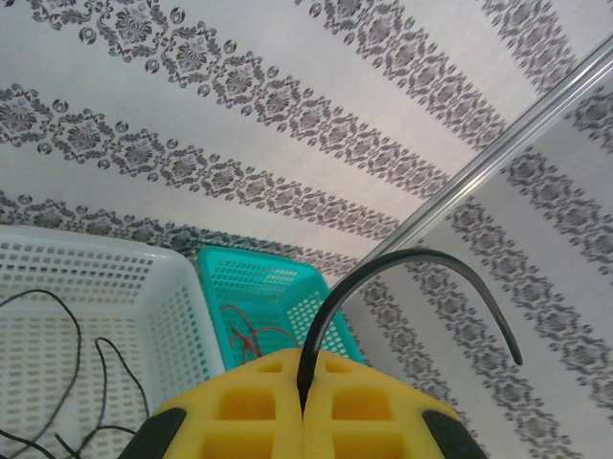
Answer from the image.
Q1. I want to know how far point (210, 182) is from the camera.
A1. Its depth is about 52.4 cm.

Q2. From the camera, how far is point (516, 371)?
A2. Depth: 65.3 cm.

Q3. How far is point (95, 284) from where the picture was taken?
A3. 47.2 cm, roughly.

Q4. What's the straight distance from point (600, 253) over to point (210, 182)?
A4. ~61.6 cm

Q5. Point (600, 253): less than 42 cm from camera?
A5. no

